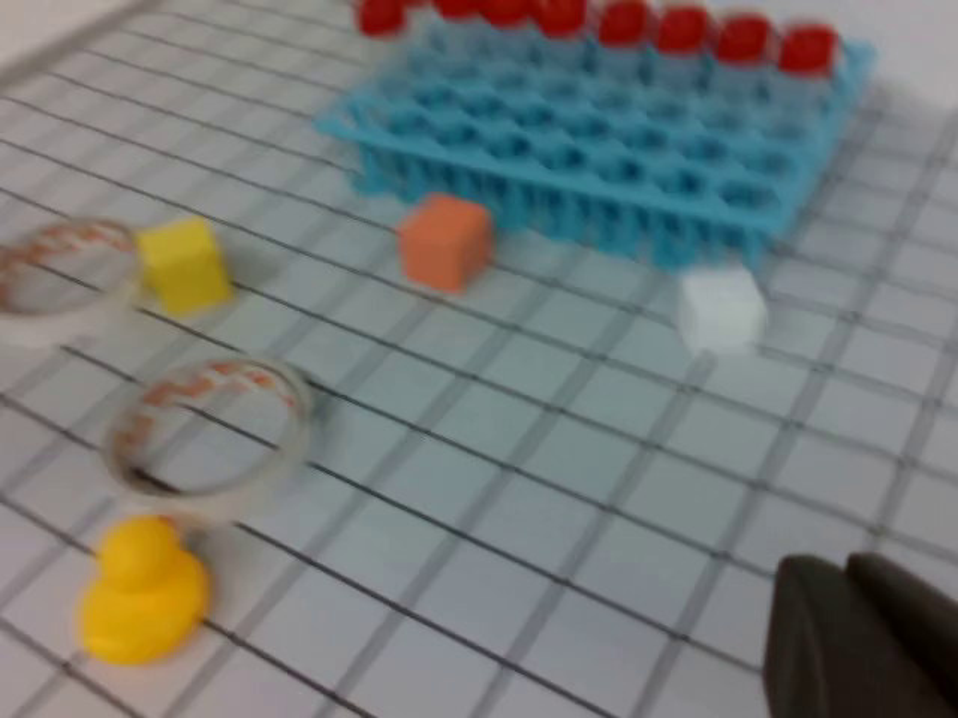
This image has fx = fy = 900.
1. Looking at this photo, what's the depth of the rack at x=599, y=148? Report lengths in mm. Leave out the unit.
474
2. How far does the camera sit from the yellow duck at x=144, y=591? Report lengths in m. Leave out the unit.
0.334
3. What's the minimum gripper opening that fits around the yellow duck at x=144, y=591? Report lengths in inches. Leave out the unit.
1.7
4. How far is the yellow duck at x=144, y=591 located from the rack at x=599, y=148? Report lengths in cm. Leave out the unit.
30.6
